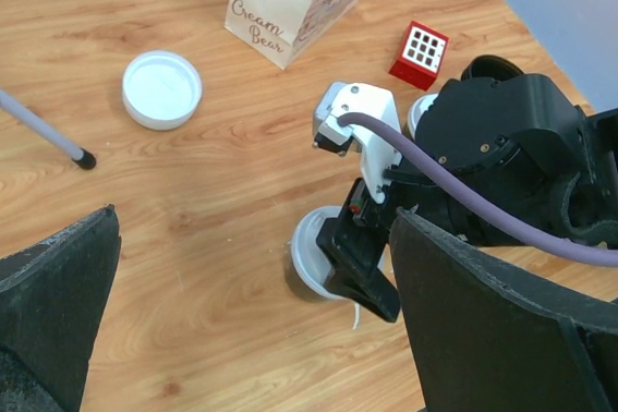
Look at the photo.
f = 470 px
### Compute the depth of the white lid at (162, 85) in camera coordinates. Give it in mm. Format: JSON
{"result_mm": 566}

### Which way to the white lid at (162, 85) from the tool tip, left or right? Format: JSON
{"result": "left"}

